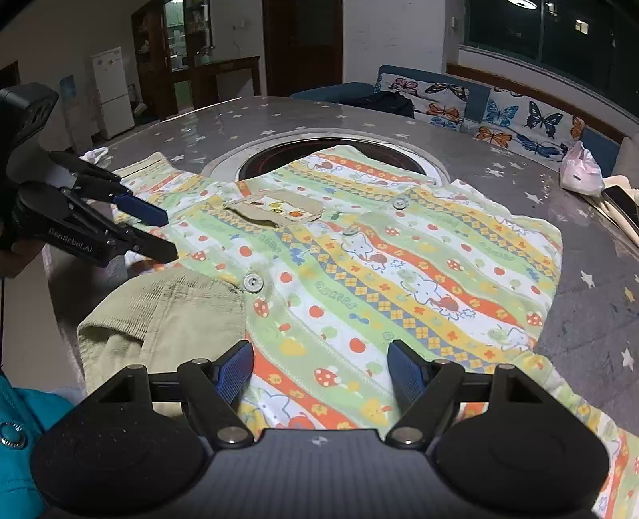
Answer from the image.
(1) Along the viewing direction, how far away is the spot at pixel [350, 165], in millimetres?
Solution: It's about 351 mm away.
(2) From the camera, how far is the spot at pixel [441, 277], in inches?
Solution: It's about 7.9 in away.
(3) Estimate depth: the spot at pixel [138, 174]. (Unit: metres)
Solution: Its depth is about 0.365 m.
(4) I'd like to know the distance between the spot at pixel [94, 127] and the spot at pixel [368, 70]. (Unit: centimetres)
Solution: It comes to 409.4 cm.
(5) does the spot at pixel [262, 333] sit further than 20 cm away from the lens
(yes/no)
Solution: No.
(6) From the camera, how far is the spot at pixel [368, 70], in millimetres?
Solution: Roughly 1810 mm from the viewpoint.
